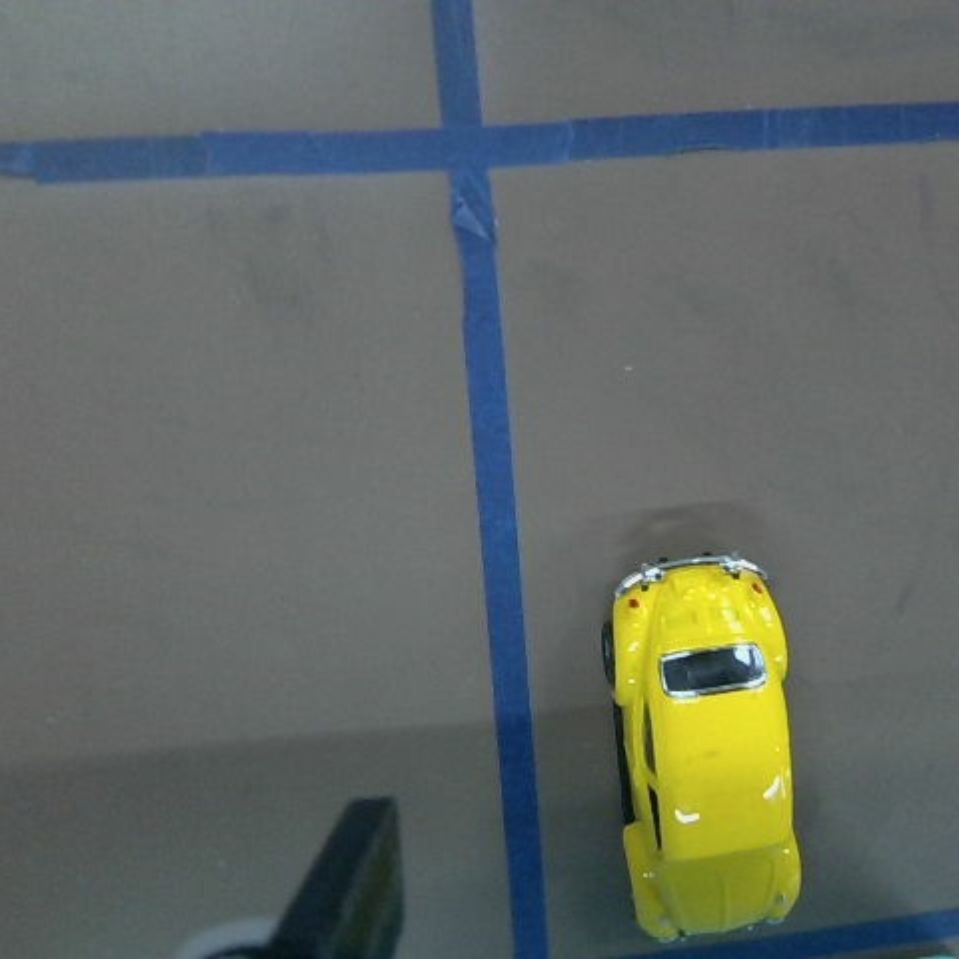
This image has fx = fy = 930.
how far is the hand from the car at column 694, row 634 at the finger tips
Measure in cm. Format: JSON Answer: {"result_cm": 7.7}
